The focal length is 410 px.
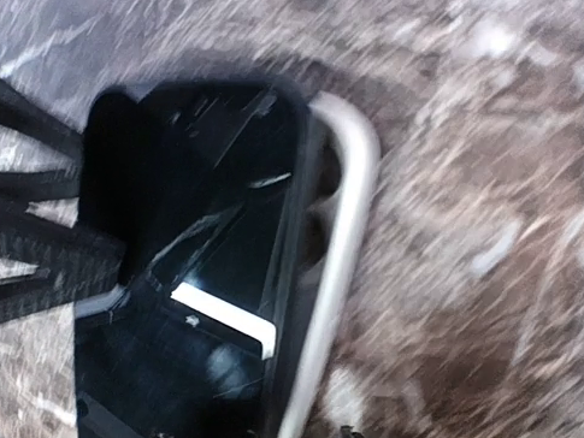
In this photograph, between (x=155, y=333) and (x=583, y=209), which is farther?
(x=155, y=333)

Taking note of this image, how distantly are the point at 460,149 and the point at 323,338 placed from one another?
55 mm

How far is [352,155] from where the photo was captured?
0.093 metres

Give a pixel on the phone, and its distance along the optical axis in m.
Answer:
(200, 267), 0.095 m

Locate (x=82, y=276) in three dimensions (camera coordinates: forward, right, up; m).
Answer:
(0.093, -0.052, -0.014)

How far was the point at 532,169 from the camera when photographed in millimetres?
82

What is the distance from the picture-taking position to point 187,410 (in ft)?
0.320

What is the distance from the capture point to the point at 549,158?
81mm

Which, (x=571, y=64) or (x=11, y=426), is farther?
(x=11, y=426)

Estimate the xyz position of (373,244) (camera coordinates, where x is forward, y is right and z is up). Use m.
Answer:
(0.098, 0.020, -0.006)

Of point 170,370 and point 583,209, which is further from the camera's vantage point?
point 170,370

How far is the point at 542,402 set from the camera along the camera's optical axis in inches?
3.16

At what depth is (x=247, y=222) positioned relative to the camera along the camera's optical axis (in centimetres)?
9.0

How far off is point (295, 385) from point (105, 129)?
0.086 meters

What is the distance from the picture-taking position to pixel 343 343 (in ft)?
0.331

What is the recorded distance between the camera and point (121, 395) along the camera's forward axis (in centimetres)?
10.6

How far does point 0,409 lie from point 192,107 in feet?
0.718

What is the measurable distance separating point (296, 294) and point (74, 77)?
12.6 centimetres
